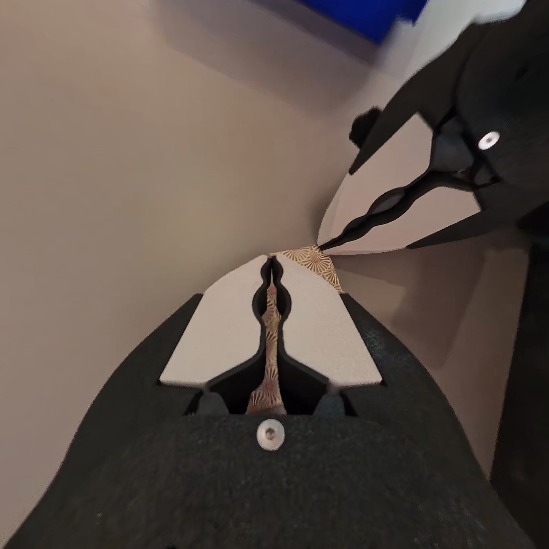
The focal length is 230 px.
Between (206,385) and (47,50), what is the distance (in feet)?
0.934

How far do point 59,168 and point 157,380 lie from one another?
189 mm

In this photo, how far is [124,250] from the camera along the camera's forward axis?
0.526 feet

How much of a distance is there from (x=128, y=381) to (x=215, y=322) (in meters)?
0.029

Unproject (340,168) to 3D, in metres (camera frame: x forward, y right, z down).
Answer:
(0.201, 0.058, -0.092)

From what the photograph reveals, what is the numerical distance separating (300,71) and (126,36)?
0.151m

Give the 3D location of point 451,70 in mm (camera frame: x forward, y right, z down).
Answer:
(103, 79, -91)

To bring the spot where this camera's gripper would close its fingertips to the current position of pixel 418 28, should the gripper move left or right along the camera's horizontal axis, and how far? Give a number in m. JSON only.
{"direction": "right", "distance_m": 0.158}

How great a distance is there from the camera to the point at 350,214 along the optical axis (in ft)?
0.491

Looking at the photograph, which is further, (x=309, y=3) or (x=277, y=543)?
(x=309, y=3)

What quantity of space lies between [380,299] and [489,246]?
4.83 inches

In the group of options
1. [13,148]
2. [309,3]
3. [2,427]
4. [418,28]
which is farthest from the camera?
[418,28]

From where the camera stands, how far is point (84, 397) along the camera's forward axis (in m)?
0.140

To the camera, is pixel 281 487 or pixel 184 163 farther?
pixel 184 163

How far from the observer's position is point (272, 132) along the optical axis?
198mm

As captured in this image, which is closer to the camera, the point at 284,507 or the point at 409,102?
the point at 284,507

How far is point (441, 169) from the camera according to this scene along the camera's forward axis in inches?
5.41

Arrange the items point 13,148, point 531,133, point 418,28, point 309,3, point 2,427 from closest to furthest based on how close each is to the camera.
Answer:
point 531,133, point 2,427, point 13,148, point 309,3, point 418,28

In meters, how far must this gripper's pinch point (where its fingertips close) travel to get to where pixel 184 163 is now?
0.109

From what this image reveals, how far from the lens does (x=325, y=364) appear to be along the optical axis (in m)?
0.068

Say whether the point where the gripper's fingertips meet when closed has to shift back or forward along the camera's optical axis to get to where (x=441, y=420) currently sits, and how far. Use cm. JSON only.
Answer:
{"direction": "back", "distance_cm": 8.8}

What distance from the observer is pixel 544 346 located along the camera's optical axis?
175mm

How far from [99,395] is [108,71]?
9.73 inches

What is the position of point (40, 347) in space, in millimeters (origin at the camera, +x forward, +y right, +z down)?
(141, -143, 45)

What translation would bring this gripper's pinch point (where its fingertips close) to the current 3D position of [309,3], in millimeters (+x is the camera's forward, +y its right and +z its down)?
(84, 36, -257)

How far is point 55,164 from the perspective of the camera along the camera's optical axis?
164 millimetres

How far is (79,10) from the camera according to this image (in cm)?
19.1
